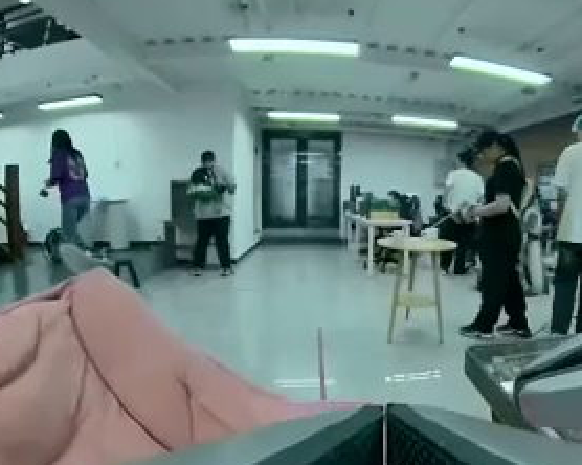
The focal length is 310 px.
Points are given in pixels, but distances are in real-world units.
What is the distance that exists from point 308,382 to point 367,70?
13.930ft

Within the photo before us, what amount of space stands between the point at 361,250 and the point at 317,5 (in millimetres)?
3723

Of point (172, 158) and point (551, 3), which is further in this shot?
point (172, 158)

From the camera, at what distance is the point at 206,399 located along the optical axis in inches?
23.77

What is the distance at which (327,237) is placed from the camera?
6.060m

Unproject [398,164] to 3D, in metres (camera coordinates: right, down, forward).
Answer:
(1.960, -1.302, 5.628)

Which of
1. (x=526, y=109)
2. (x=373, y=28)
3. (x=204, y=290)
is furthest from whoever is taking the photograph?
(x=526, y=109)

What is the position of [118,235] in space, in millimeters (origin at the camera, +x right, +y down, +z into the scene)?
(-2702, 32, 4962)

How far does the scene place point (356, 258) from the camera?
5.343 m

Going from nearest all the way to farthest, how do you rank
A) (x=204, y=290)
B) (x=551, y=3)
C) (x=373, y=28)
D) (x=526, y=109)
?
(x=551, y=3) → (x=373, y=28) → (x=204, y=290) → (x=526, y=109)

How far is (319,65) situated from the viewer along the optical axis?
4367 mm

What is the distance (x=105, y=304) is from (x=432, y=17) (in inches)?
140.76

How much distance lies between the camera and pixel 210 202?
423.1 centimetres

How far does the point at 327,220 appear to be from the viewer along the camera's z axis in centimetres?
606.1

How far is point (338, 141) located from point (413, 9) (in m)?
3.410

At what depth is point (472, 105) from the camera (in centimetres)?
497.2

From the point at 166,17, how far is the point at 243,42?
106.8cm

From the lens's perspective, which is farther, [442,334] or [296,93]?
[296,93]

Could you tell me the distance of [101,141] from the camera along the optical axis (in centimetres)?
496.2

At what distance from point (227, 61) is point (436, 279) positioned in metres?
4.048

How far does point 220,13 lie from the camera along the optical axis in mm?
3095

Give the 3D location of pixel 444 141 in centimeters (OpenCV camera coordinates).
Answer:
(279.9, -176.9, 535.7)
